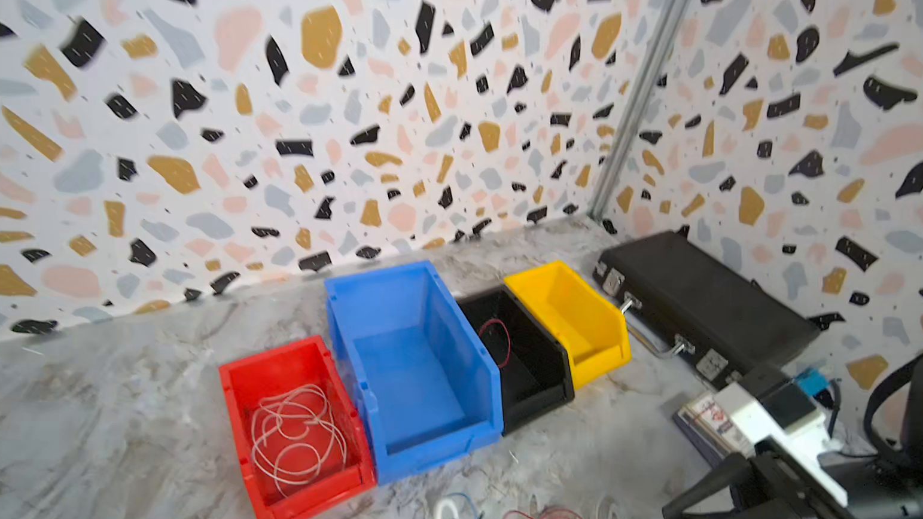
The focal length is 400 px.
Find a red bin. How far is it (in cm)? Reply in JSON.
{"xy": [233, 416], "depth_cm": 42.2}
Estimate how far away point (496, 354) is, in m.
0.615
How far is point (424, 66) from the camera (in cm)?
58.9
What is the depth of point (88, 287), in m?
0.545
